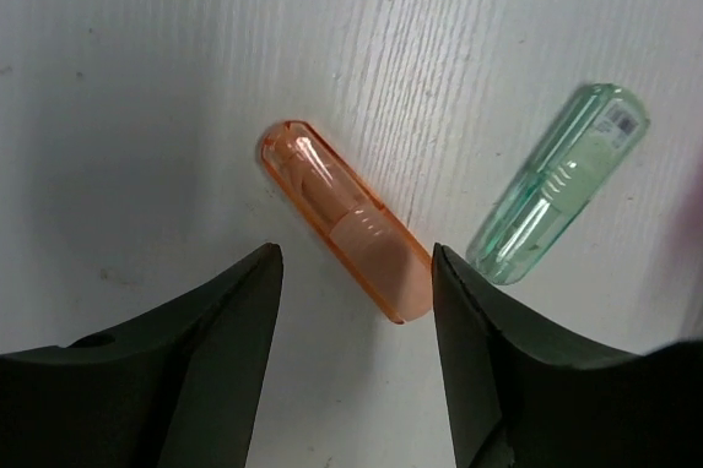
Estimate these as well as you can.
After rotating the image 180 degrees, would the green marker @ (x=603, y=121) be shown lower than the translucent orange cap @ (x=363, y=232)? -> Yes
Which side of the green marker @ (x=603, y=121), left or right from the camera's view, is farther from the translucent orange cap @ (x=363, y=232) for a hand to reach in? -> Right
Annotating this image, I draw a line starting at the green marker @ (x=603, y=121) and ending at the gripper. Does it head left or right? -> Left
